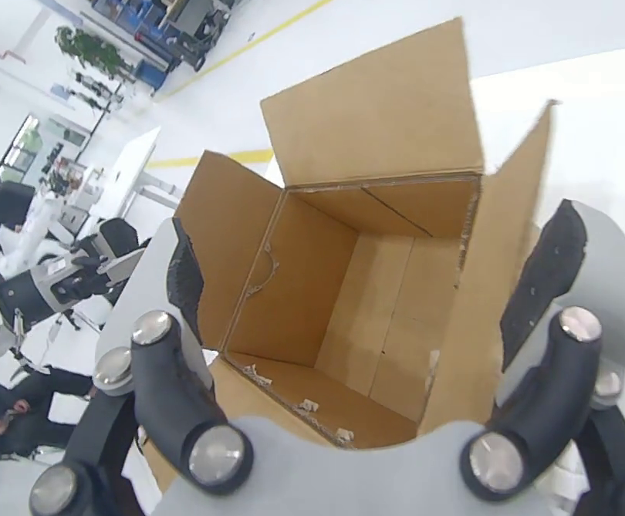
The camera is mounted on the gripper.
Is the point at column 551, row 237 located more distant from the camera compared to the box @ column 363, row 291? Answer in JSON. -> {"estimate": false}
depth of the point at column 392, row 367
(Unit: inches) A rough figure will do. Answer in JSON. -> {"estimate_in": 18}
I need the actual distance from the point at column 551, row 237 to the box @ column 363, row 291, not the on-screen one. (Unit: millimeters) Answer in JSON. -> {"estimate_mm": 450}
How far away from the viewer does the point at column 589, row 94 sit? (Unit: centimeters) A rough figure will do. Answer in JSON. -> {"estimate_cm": 37}
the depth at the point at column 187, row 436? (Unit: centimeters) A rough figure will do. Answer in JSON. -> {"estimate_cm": 7}
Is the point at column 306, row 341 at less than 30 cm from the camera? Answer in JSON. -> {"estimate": false}
